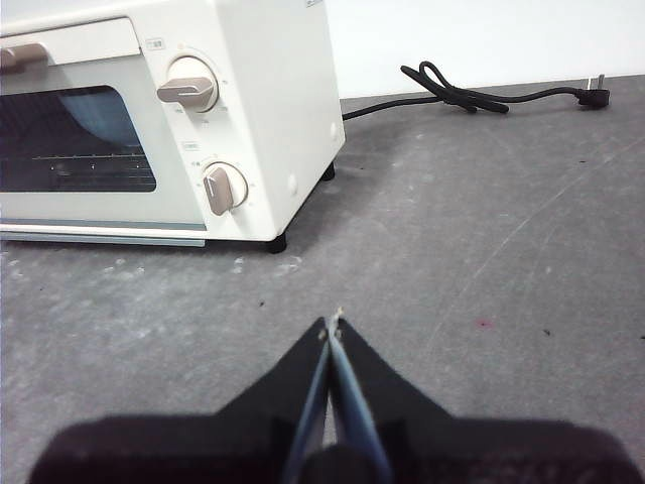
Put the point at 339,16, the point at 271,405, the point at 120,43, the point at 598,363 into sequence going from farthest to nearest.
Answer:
the point at 339,16
the point at 120,43
the point at 598,363
the point at 271,405

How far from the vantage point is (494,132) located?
553mm

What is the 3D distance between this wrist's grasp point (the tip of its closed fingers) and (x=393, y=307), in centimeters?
19.2

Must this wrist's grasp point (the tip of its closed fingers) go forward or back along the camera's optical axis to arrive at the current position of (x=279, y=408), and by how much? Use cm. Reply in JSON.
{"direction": "back", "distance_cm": 5.4}

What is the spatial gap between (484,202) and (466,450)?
1.288 feet

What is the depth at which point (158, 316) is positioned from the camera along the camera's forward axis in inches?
13.80

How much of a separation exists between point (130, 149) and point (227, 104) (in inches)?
4.13

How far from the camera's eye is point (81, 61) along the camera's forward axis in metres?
0.32

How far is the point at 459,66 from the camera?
69.7 cm

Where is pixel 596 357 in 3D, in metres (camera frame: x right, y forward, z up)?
(0.150, 0.259, -0.066)

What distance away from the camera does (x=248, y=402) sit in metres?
0.08

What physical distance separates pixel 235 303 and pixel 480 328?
0.18 m

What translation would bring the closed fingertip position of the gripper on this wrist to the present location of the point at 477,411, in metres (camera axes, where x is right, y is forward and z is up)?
(0.078, 0.108, -0.065)

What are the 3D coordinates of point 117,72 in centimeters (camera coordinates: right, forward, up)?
(-14.8, 31.8, 11.7)

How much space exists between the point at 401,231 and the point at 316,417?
1.007 ft

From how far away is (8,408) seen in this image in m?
0.29

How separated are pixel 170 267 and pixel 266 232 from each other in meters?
0.11

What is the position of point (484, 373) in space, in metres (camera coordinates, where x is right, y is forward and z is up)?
(0.088, 0.261, -0.076)

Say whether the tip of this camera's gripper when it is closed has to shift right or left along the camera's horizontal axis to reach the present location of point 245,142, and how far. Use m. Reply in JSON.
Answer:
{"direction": "left", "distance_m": 0.060}

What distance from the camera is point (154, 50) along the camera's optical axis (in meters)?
0.30

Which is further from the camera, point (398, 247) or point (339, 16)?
point (339, 16)

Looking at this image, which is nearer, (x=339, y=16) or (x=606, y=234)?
(x=606, y=234)

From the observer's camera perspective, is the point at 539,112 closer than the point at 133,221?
No

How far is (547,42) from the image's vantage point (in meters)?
0.65

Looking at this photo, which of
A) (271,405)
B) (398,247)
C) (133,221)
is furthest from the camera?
(133,221)

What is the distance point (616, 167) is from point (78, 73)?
1.536 feet

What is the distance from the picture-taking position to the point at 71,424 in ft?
0.90
